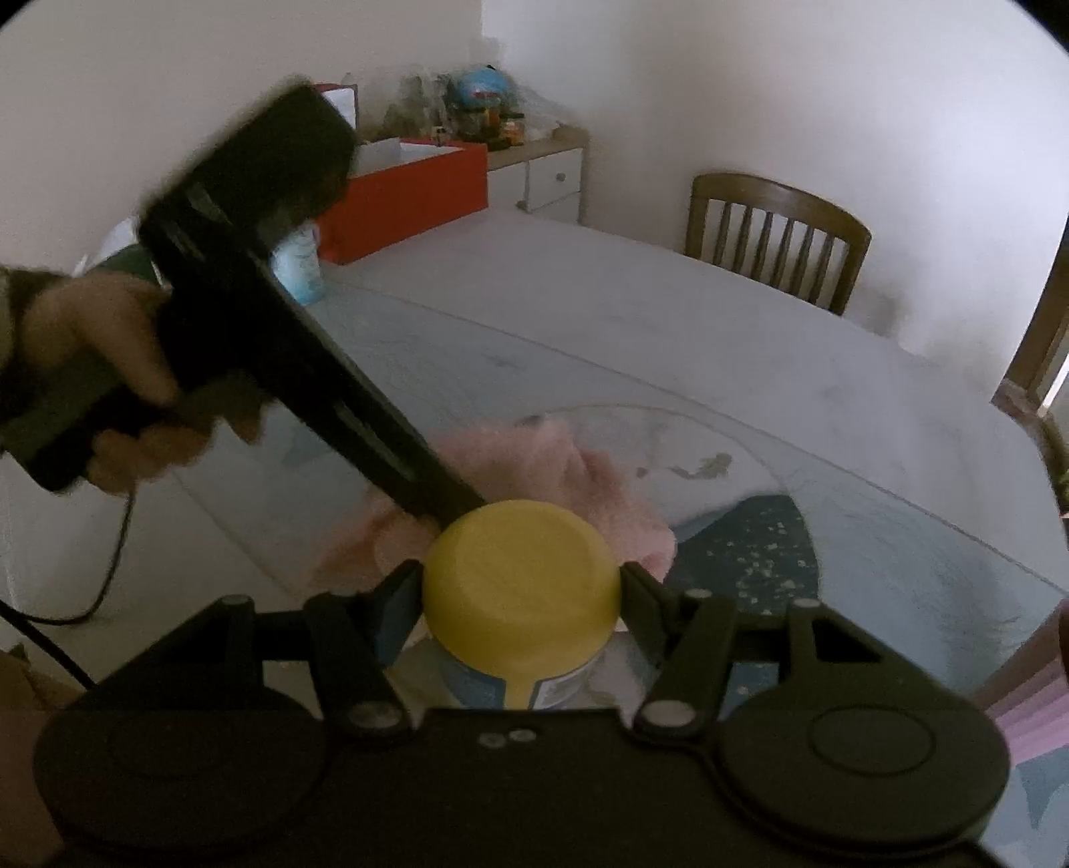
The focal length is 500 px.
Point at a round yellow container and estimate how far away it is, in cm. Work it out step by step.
Pixel: (521, 583)
Endpoints: (423, 604), (619, 604)
Size in the image = 619 - 423 = 196 px
Actual size ≈ 4.5 cm
Distance from the camera = focal length × actual size / size in the image = 500 × 4.5 / 196 = 11.5 cm
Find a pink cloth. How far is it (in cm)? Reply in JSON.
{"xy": [536, 462], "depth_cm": 20.2}
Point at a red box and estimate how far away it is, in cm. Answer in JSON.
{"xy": [387, 206], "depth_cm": 56.3}
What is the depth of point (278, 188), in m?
0.12
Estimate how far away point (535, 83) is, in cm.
109.0
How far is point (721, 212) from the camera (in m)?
1.05
